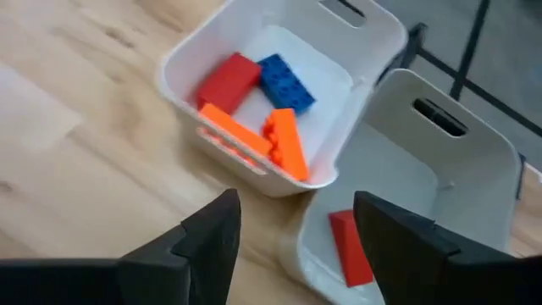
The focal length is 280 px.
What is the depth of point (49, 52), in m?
0.244
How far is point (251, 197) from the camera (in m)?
0.247
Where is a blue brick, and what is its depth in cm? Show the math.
Pixel: (289, 96)
Edges: (261, 61), (303, 113)
Span in the image = √((303 − 261)² + (113 − 61)²) = 67 px
Real span ≈ 6.8 cm
Depth = focal length × real span ÷ span in the image = 280 × 6.8 ÷ 67 = 28.4 cm
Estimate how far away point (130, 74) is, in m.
0.257
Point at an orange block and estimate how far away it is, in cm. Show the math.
Pixel: (279, 126)
Edges: (272, 149), (300, 142)
Span in the image = √((300 − 272)² + (149 − 142)²) = 29 px
Real span ≈ 2.5 cm
Depth = focal length × real span ÷ span in the image = 280 × 2.5 ÷ 29 = 24.1 cm
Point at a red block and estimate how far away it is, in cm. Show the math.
Pixel: (356, 267)
Edges: (340, 212), (361, 284)
Span in the image = √((361 − 340)² + (284 − 212)²) = 75 px
Real span ≈ 6.5 cm
Depth = focal length × real span ÷ span in the image = 280 × 6.5 ÷ 75 = 24.3 cm
